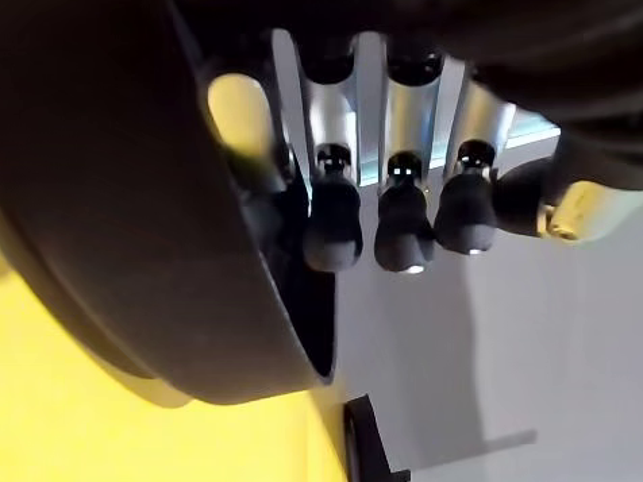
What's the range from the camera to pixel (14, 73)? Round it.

7 cm

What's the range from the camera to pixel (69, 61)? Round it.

7 cm

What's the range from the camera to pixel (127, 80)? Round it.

7 cm

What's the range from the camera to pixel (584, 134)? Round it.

7 cm

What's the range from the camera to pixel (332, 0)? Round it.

7 cm

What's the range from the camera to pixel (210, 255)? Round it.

10 cm

